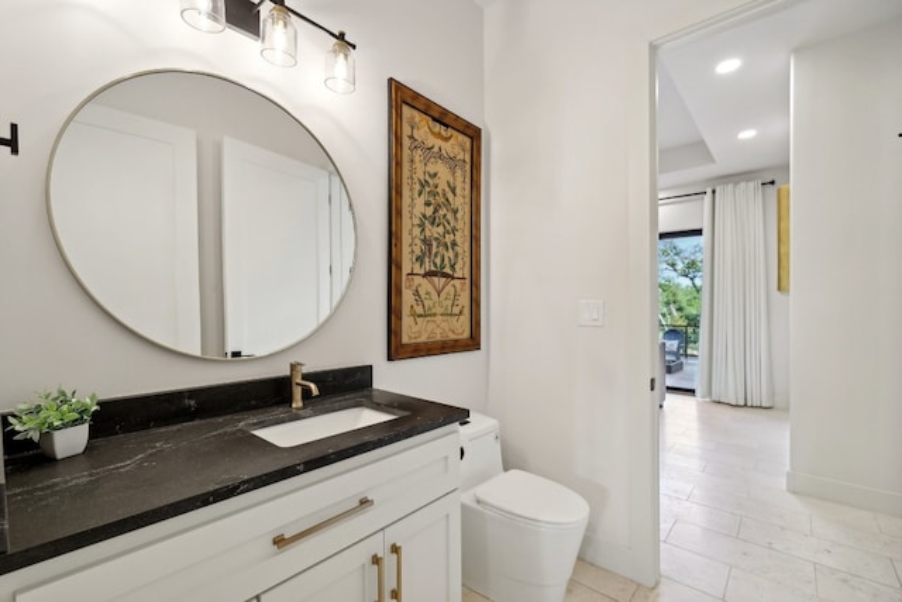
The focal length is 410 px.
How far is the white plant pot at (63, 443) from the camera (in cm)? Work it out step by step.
Endpoints: (40, 448), (89, 437)
Real size ≈ 11.2 cm
Size in the image = √((89 − 40)² + (448 − 437)²) = 50 px
Distance = focal length × real size / size in the image = 410 × 11.2 / 50 = 91.8 cm
